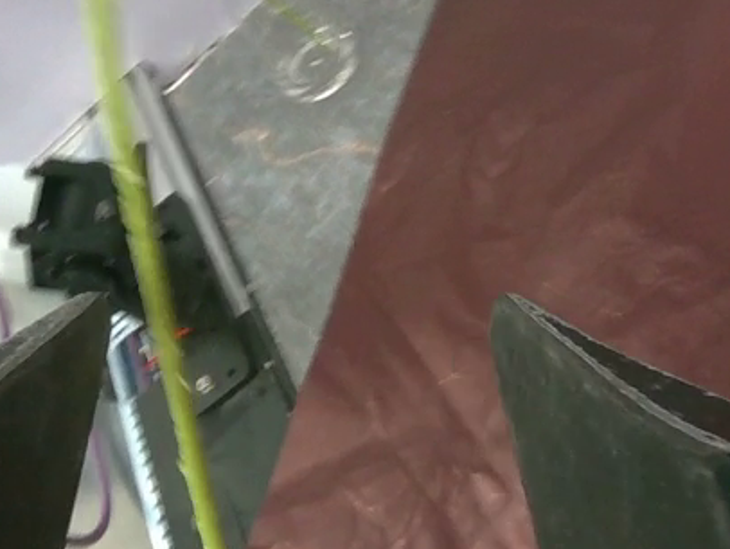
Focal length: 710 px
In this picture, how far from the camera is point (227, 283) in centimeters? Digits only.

52.1

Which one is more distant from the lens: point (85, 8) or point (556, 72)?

point (85, 8)

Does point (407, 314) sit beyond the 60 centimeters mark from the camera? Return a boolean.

False

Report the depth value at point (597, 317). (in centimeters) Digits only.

38.2

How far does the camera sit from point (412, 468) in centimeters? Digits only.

39.3

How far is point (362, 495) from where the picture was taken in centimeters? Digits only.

39.5

